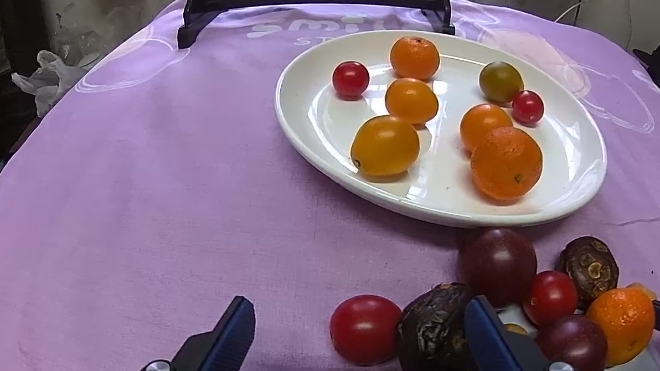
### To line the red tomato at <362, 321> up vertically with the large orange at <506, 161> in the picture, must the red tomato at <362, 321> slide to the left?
no

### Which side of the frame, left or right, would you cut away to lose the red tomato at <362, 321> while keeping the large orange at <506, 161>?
left

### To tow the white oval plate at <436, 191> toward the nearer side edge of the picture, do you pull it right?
yes

